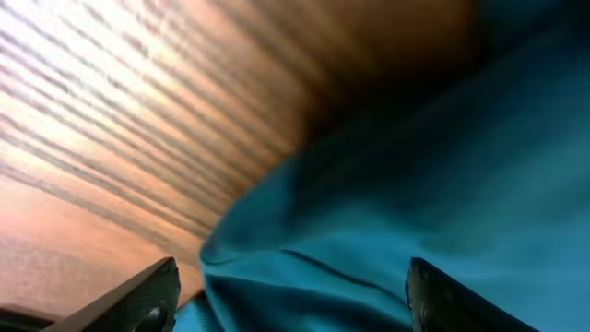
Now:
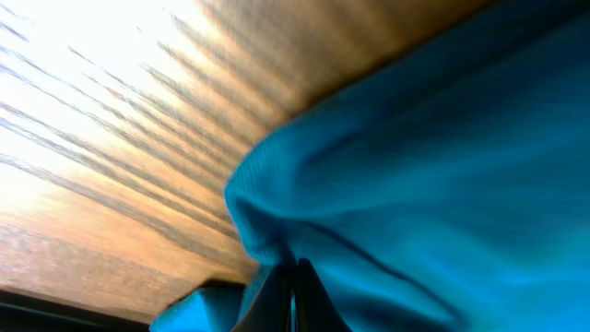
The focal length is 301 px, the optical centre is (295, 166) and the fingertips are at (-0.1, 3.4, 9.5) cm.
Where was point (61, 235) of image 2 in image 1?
[70, 251]
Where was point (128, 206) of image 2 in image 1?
[134, 222]
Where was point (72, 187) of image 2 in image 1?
[86, 206]
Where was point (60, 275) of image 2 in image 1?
[63, 291]
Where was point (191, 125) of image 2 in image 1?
[192, 155]
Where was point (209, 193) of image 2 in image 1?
[204, 209]
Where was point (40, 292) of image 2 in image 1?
[40, 310]
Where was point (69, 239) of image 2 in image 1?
[76, 254]
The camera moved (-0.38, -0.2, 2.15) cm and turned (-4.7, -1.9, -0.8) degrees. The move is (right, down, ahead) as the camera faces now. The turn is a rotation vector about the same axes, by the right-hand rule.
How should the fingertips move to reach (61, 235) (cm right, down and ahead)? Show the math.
Match in image 1: (70, 251)
Lens distortion: small
With the camera's turn undone = (70, 251) rotated by (4.7, 1.9, 0.8) degrees = (88, 220)
Disparity in x = 88 − 61 = 27 px
Pixels from centre = 88 − 295 = -207 px
Depth = (focal length × move right − pixels from centre × move ahead) ÷ disparity = (301 × (-0.38) − (-207) × 2.15) ÷ 27 = (-114.38 − (-445.05)) ÷ 27 = 330.67 ÷ 27 = 12.2 cm
Right of the camera ≈ -9.6 cm
Down from the camera ≈ 2.9 cm
From the fingertips = (right, down, depth) − fingertips = (-9.6, 2.9, 12.2) − (-0.1, 3.4, 9.5) = (-9.5, -0.5, 2.7) cm
Between the fingers? no
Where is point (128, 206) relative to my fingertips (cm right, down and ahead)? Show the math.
Match in image 1: (134, 222)
Lens distortion: small
With the camera's turn undone = (134, 222) rotated by (4.7, 1.9, 0.8) degrees = (148, 194)
Disparity in x = 148 − 128 = 20 px
Pixels from centre = 148 − 295 = -147 px
Depth = (focal length × move right − pixels from centre × move ahead) ÷ disparity = (301 × (-0.38) − (-147) × 2.15) ÷ 20 = (-114.38 − (-316.05)) ÷ 20 = 201.67 ÷ 20 = 10.1 cm
Right of the camera = (x − centre x) × depth ÷ focal length = (128 − 295) × 10.1 ÷ 301 = -5.6 cm
Down from the camera = (y − centre y) × depth ÷ focal length = (206 − 166) × 10.1 ÷ 301 = 1.3 cm
From the fingertips = (right, down, depth) − fingertips = (-5.6, 1.3, 10.1) − (-0.1, 3.4, 9.5) = (-5.5, -2.1, 0.6) cm
Between the fingers? no
